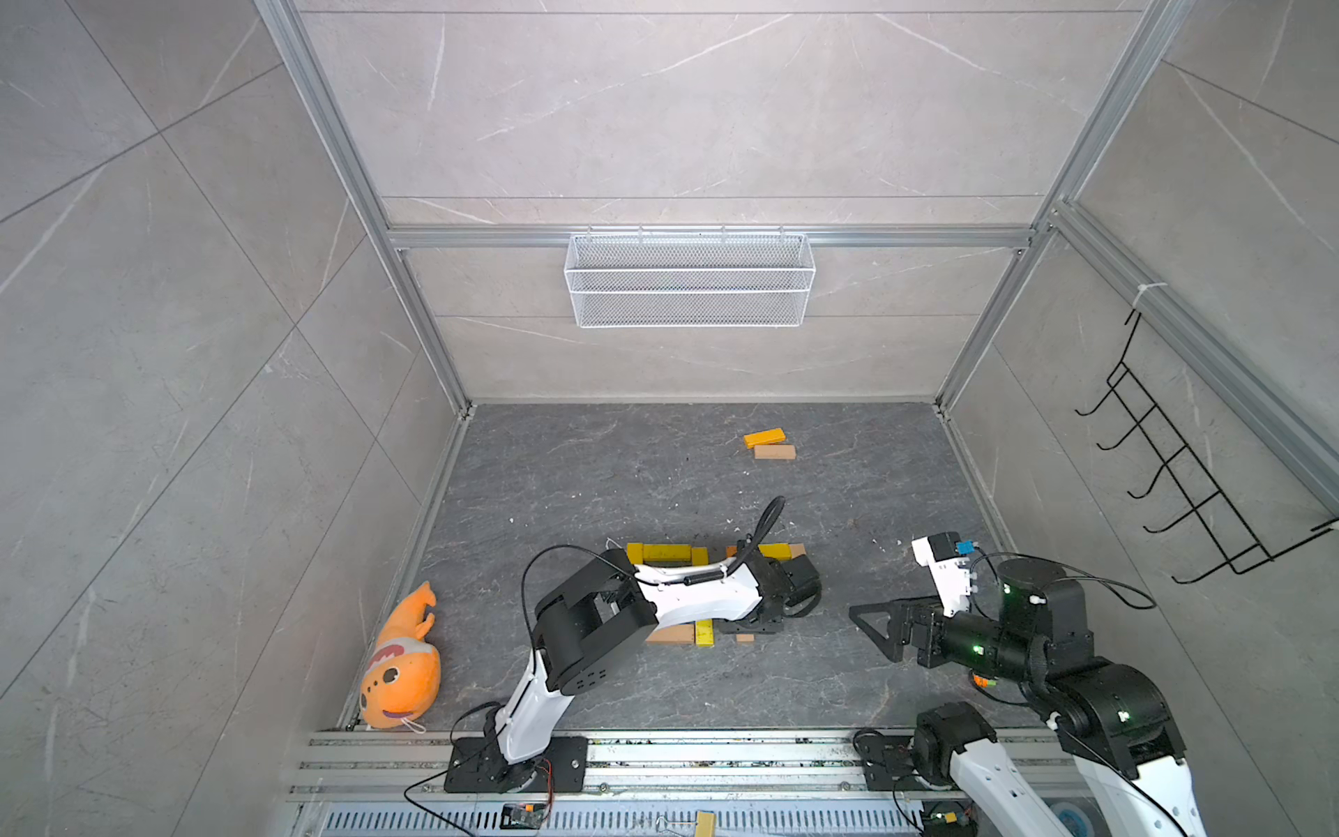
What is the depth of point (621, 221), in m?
0.927
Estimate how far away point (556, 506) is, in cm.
104.7
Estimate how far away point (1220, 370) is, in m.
0.609
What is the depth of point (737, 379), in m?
1.219
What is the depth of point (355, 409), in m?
0.872
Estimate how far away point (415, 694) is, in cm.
73.9
